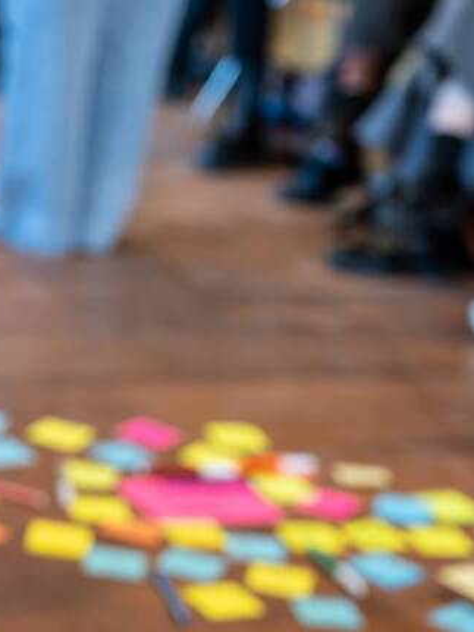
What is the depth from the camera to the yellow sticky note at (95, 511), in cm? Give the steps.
Edge pixels: (65, 509), (132, 510)
Real size across the view ~ 7.5 cm
Size in the image = sqrt((132 - 65)**2 + (510 - 509)**2) = 67 px
Focal length ~ 2230 px
Depth = focal length * real size / size in the image = 2230 * 7.5 / 67 = 249.6 cm
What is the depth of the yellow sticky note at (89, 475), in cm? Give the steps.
Edge pixels: (58, 469), (119, 480)
Real size across the view ~ 7.3 cm
Size in the image = sqrt((119 - 58)**2 + (480 - 469)**2) = 62 px
Depth = focal length * real size / size in the image = 2230 * 7.3 / 62 = 262.6 cm
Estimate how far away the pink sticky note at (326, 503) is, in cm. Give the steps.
Edge pixels: (297, 507), (363, 503)
Real size across the view ~ 7.7 cm
Size in the image = sqrt((363 - 297)**2 + (507 - 503)**2) = 66 px
Depth = focal length * real size / size in the image = 2230 * 7.7 / 66 = 260.2 cm
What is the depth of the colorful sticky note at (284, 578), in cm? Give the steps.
Edge pixels: (243, 578), (316, 581)
Real size across the view ~ 8.0 cm
Size in the image = sqrt((316 - 243)**2 + (581 - 578)**2) = 73 px
Depth = focal length * real size / size in the image = 2230 * 8.0 / 73 = 244.4 cm
